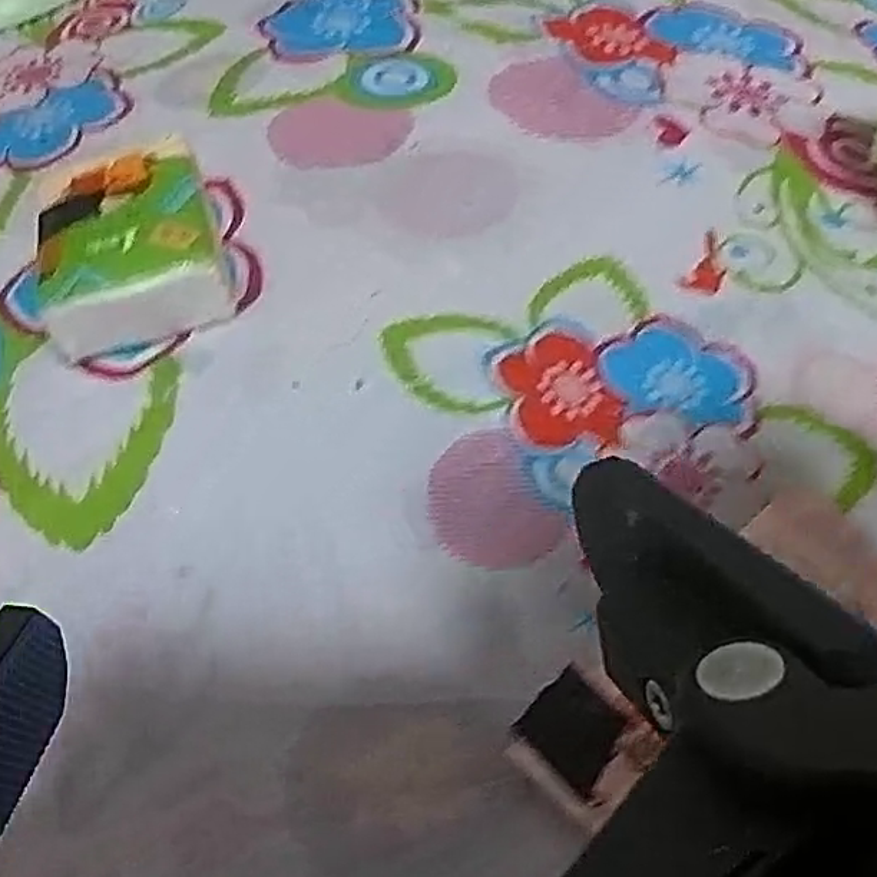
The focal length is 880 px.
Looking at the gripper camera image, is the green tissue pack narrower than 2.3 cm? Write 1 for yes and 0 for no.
0

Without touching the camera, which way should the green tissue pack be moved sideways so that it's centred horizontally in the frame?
right

